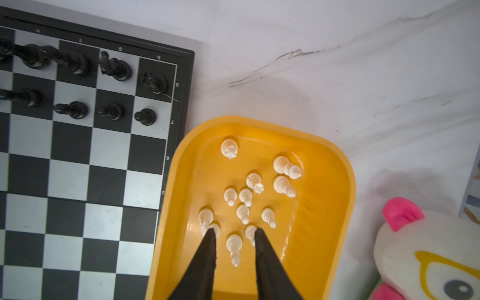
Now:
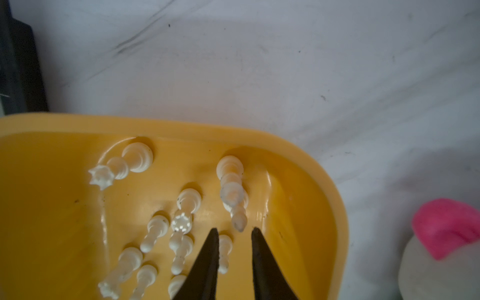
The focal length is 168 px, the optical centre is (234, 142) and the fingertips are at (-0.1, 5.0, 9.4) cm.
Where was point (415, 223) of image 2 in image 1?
[384, 210]
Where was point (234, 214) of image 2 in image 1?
[288, 188]
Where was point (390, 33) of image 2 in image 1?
[374, 102]
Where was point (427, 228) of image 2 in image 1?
[390, 213]
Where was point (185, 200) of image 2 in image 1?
[254, 178]
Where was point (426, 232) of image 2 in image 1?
[390, 215]
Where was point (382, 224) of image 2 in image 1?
[365, 216]
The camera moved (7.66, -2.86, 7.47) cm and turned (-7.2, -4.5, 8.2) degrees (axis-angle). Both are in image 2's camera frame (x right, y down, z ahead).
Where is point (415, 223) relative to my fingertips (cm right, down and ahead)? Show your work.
Match in image 1: (384, 210)
Lens distortion: small
Without the rotation = (384, 210) rotated by (7.2, 4.5, -8.2) degrees = (411, 167)
Disparity in y = 167 - 223 = -56 px
Pixels from centre = 167 - 142 = 25 px
Depth = (focal length · move down - pixels from centre · move ahead) / disparity = (168 · (-2.86) - 25 · 7.47) / (-56) = (-480.48 - 186.75) / (-56) = -667.23 / (-56) = 11.9 cm
Right of the camera ≈ 12.9 cm
Down from the camera ≈ 5.4 cm
Offset = (right, down, depth) - fingertips = (12.9, 5.4, 11.9) - (-0.1, 5.0, 9.4) = (13.0, 0.4, 2.5) cm
Between the fingers? no
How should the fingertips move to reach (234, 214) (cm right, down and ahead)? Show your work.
Match in image 1: (288, 188)
Lens distortion: small
Without the rotation = (288, 188) rotated by (7.2, 4.5, -8.2) degrees = (306, 158)
Disparity in x = 306 - 234 = 72 px
Pixels from centre = 306 - 234 = 72 px
Depth = (focal length · move right - pixels from centre · move ahead) / disparity = (168 · 7.66 - 72 · 7.47) / 72 = (1286.88 - 537.84) / 72 = 749.04 / 72 = 10.4 cm
Right of the camera ≈ 0.0 cm
Down from the camera ≈ 4.2 cm
Offset = (right, down, depth) - fingertips = (0.0, 4.2, 10.4) - (-0.1, 5.0, 9.4) = (0.1, -0.8, 1.0) cm
Between the fingers? maybe
